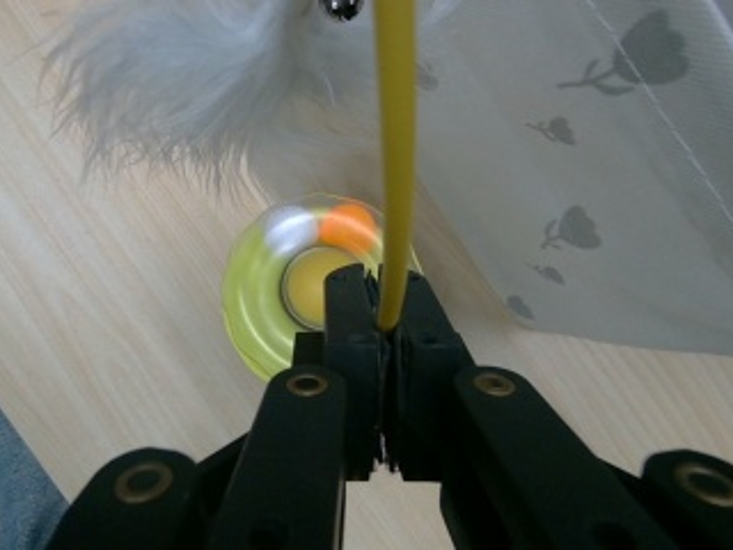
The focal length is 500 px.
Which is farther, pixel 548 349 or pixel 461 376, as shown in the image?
pixel 548 349

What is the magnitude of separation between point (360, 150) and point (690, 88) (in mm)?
196

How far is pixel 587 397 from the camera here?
0.33 metres

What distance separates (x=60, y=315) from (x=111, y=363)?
4.0 cm

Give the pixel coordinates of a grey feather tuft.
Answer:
[175, 88]

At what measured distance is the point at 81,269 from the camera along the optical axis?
276 mm

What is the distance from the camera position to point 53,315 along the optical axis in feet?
0.89

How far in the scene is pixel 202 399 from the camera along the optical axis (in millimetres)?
285

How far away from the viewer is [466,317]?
1.032ft

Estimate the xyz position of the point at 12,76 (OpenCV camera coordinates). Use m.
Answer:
(-0.207, -0.116, 0.273)

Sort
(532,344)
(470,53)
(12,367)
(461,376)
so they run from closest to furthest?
1. (461,376)
2. (470,53)
3. (12,367)
4. (532,344)

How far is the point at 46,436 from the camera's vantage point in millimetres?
268

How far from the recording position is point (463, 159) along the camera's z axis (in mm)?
245

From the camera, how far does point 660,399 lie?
0.34 metres

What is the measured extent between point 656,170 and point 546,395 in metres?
0.20

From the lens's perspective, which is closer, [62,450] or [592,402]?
[62,450]

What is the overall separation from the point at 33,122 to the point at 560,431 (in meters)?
0.32

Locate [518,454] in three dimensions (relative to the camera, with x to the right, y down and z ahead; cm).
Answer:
(1.8, 2.1, 6.0)
